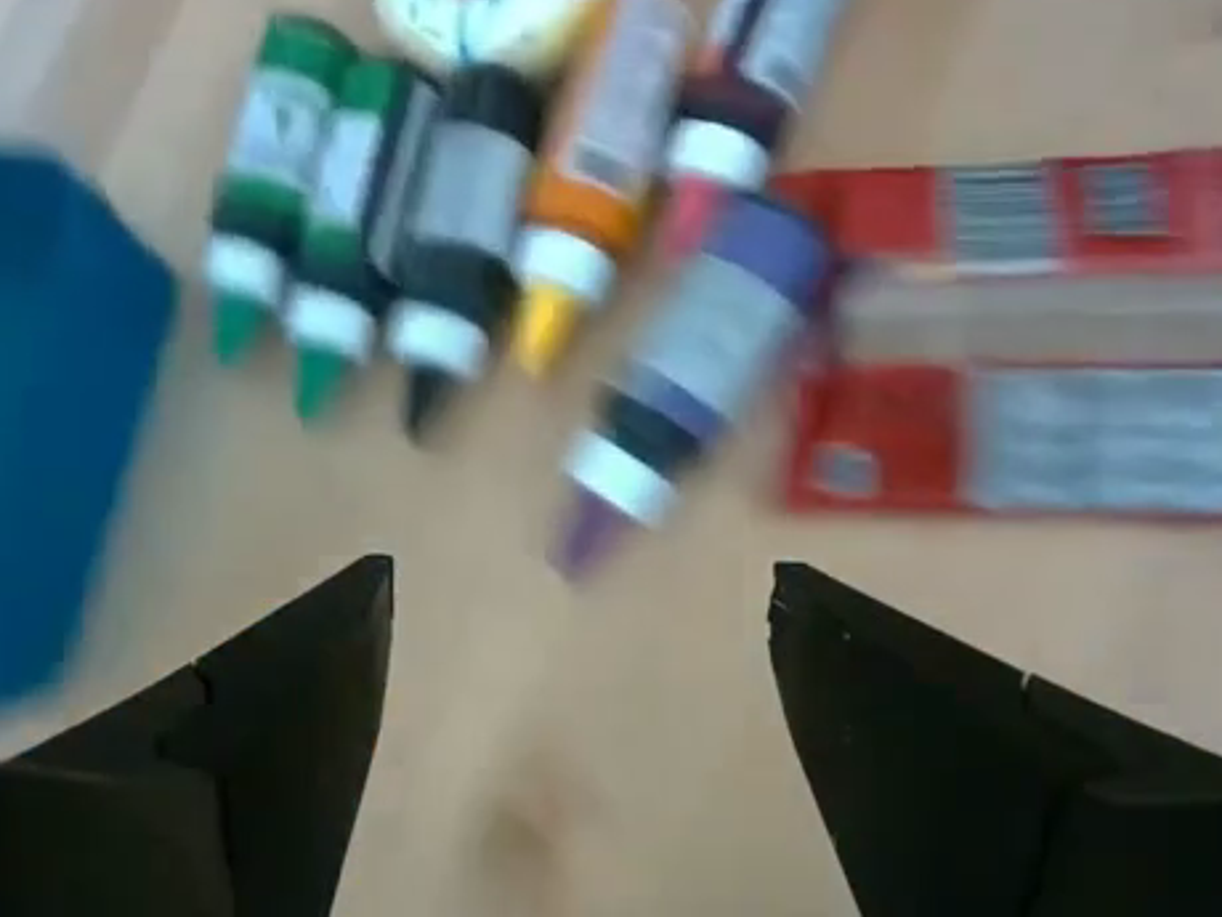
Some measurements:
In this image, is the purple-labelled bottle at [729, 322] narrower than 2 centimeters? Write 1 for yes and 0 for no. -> 0
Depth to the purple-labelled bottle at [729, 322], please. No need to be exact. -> ~23 centimeters
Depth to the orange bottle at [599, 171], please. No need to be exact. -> ~25 centimeters
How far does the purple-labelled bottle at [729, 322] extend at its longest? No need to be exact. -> ~12 centimeters
